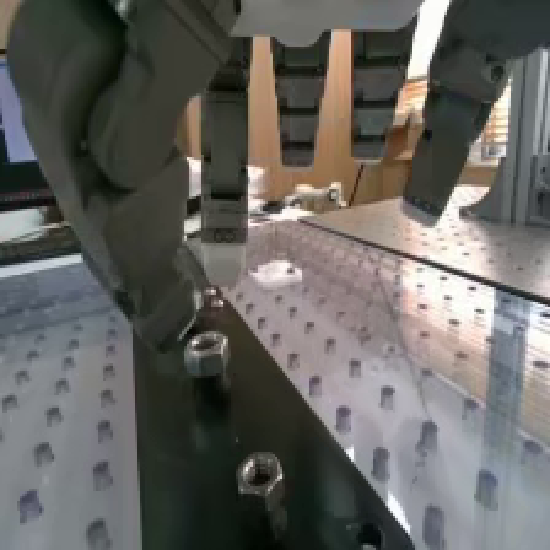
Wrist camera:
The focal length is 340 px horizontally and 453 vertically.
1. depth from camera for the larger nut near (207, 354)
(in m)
Around 0.148 m.
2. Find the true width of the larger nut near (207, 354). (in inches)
Roughly 0.8 in.
